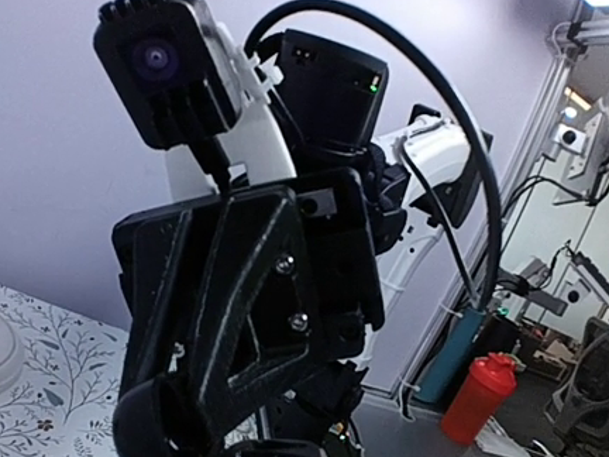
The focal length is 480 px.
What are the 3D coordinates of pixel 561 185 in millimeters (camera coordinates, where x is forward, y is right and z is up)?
(711, 421, 75)

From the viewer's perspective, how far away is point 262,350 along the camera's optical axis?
155mm

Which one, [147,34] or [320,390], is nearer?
[147,34]

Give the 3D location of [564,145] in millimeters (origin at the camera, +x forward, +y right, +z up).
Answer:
(753, 455, 149)

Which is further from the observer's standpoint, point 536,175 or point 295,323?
point 536,175

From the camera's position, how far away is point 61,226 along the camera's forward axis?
668mm

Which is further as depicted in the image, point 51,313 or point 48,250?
point 48,250

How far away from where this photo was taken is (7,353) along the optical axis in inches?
18.01

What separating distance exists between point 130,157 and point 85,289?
0.731ft

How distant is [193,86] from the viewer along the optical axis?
0.144m

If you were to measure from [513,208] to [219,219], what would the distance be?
2.450 ft

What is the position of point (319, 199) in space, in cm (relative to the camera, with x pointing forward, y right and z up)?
(17.5, 0.5, 1.0)

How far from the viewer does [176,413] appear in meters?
0.092

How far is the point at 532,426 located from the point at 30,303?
3.156 m

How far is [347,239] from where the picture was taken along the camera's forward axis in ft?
0.568

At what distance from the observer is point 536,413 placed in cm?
306.7

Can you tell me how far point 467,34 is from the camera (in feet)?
2.308

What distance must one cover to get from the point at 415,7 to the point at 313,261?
2.101 ft

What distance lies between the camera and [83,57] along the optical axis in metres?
0.615

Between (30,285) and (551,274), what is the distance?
3.025 feet

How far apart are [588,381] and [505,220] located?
7.161 ft

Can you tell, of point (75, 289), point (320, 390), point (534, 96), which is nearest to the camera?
point (320, 390)

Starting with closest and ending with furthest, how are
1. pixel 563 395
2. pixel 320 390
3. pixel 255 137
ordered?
pixel 255 137
pixel 320 390
pixel 563 395
